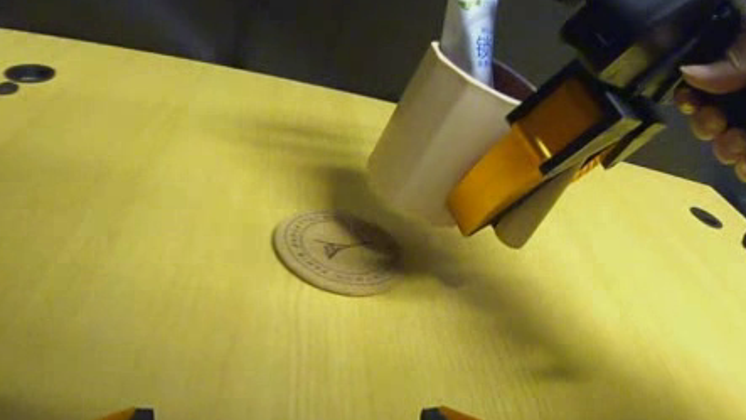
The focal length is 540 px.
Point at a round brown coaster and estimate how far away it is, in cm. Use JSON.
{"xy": [337, 250], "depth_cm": 34.9}
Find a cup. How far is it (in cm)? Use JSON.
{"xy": [442, 132], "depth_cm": 29.8}
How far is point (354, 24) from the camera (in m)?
0.582
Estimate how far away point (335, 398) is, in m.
0.237
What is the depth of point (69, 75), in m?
0.510
